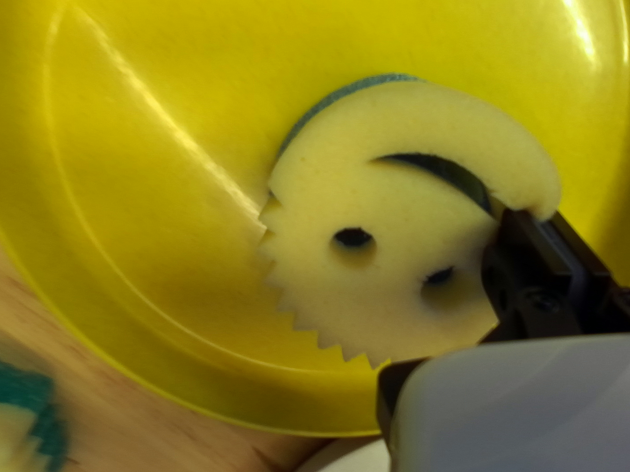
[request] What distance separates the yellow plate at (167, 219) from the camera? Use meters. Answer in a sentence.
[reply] Relative to the camera, the yellow plate at (167, 219) sits at a depth of 0.185 meters.
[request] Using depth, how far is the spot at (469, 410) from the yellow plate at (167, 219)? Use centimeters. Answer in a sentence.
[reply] The vector from the spot at (469, 410) to the yellow plate at (167, 219) has a length of 14.6 centimeters.
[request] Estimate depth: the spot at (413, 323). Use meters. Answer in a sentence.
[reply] From the lens, the spot at (413, 323) is about 0.165 meters away.
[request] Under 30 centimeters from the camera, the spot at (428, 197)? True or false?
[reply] True.
